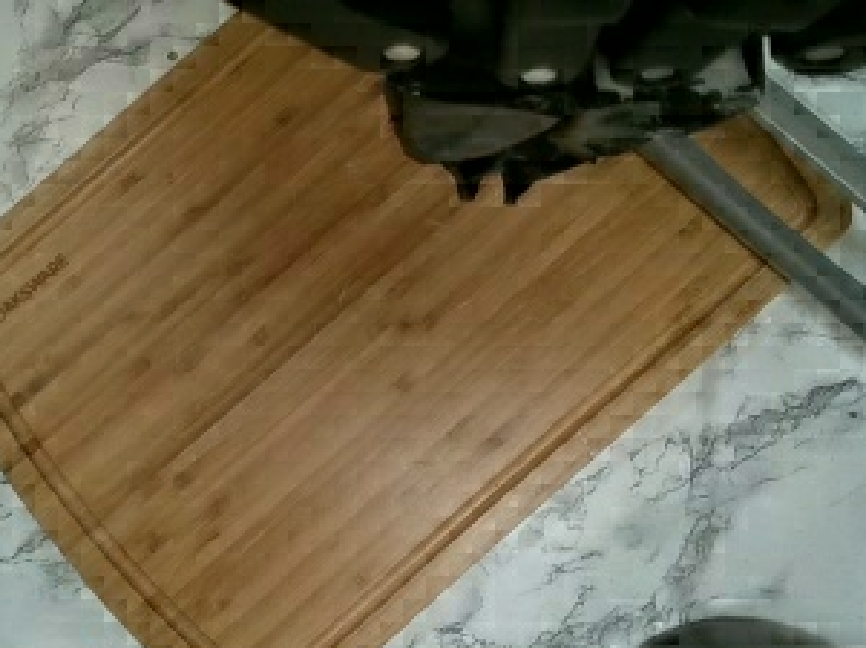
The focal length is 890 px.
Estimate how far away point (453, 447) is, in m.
0.439
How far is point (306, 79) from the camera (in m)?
0.470
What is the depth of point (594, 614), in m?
0.439
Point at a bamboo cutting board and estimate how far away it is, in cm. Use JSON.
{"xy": [361, 390], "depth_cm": 44.6}
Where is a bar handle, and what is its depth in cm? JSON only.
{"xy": [775, 246], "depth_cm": 41.9}
